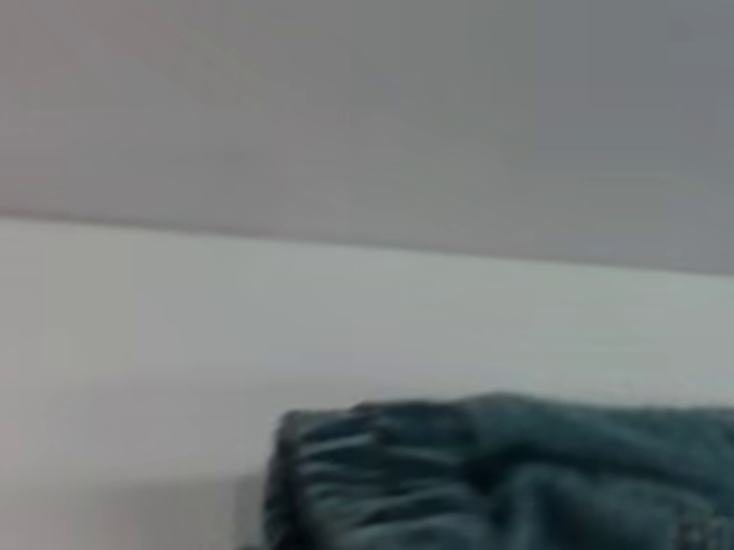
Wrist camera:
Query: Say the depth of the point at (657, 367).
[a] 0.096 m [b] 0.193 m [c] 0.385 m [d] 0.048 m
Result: c
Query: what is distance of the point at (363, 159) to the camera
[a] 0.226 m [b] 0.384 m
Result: b
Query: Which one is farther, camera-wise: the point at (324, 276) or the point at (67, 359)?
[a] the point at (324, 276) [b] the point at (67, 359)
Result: a
